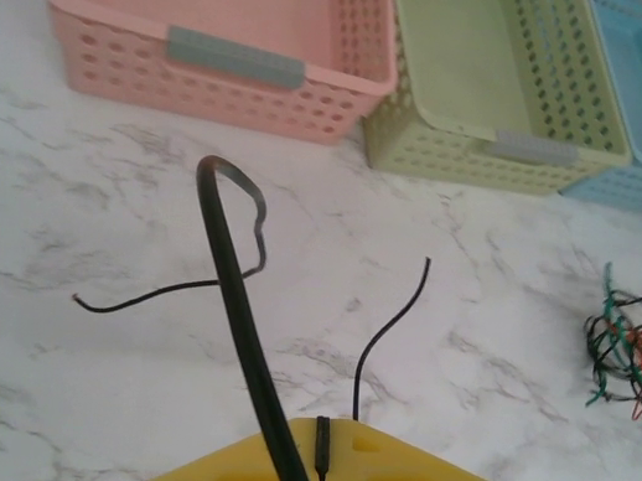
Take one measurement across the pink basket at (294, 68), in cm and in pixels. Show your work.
Actual size ~ 20.7 cm
Edge pixels: (67, 71), (395, 71)
Size in the image = 395 - 67 = 328 px
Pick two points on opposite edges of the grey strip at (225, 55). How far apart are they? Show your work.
Actual size ~ 7.8 cm
Edge pixels: (167, 40), (304, 76)
Size in the image = sqrt((304 - 167)**2 + (76 - 40)**2) = 142 px
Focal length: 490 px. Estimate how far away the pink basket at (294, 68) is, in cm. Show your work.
Depth = focal length * actual size / size in the image = 490 * 20.7 / 328 = 30.9 cm
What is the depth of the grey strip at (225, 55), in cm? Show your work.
Depth = focal length * actual size / size in the image = 490 * 7.8 / 142 = 26.9 cm
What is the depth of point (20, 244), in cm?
27.9
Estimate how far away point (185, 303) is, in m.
0.304
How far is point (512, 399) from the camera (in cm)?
37.5
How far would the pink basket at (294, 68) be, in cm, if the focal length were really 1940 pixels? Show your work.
Depth = focal length * actual size / size in the image = 1940 * 20.7 / 328 = 122.4 cm
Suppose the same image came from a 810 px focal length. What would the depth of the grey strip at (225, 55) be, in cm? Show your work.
Depth = focal length * actual size / size in the image = 810 * 7.8 / 142 = 44.5 cm
